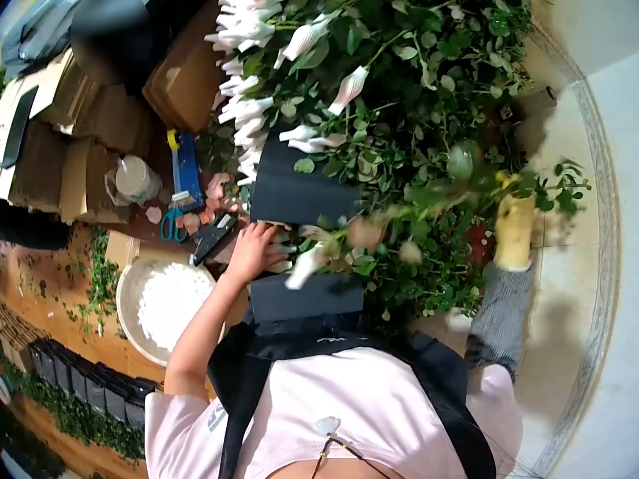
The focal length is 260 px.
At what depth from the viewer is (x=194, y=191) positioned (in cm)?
59.1

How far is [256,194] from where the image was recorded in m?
0.573

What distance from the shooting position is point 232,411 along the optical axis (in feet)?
0.621

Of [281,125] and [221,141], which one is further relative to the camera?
[221,141]

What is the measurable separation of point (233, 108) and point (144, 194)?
0.900ft

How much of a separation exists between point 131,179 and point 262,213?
32.0 centimetres

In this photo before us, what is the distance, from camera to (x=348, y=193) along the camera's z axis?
61.0 cm

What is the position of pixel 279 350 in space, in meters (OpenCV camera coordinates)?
(-0.047, 0.129, 0.280)

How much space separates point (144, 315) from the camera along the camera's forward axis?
1041mm

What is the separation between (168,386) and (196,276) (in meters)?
0.882

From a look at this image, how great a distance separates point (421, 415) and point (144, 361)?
1.617m

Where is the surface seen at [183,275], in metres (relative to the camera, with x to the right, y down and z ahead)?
(-0.649, 0.173, 1.112)

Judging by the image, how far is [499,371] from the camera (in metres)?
0.249

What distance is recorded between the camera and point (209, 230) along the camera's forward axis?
1.979ft

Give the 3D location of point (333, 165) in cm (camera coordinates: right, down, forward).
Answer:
(3.2, -17.3, 59.5)

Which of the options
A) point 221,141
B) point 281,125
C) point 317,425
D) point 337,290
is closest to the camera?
point 317,425

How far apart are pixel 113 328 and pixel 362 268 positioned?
1.542 meters

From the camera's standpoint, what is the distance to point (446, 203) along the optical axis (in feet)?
0.971

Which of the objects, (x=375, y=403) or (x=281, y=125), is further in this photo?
(x=281, y=125)

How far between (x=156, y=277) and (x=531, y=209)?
140.0 cm

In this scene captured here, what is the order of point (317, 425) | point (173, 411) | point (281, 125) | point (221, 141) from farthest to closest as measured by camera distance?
point (221, 141) → point (281, 125) → point (173, 411) → point (317, 425)

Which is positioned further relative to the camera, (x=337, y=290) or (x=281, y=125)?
(x=281, y=125)

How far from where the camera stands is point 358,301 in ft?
1.597
